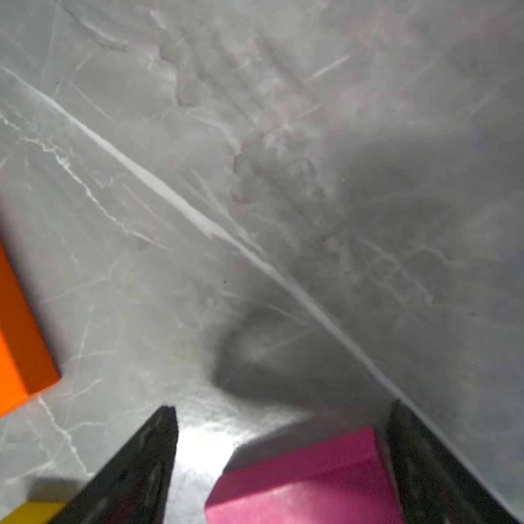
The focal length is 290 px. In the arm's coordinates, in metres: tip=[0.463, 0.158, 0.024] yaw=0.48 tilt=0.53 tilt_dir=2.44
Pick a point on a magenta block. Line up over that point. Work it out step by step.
Magenta block: pixel (328, 483)
Going straight down, the gripper lands at: (277, 410)
Error right in the image ≈ 0.018 m
Error up in the image ≈ -0.011 m
Image right, in the arm's axes = (cos(yaw), sin(yaw)) = (cos(0.48), sin(0.48)) = (0.887, 0.462)
Image up, in the arm's axes = (-sin(yaw), cos(yaw)) = (-0.462, 0.887)
Move = error right × image right + error up × image up = 0.018 × (0.887, 0.462) + (-0.011) × (-0.462, 0.887) = (0.021, -0.001) m
Target = tip + move = (0.463, 0.158) + (0.021, -0.001) = (0.484, 0.157) m
Length of the move = √(0.021² + (-0.001)²) = 0.021 m
Lined up before the move (within 0.02 m)? 0.021 ≥ 0.02, so no
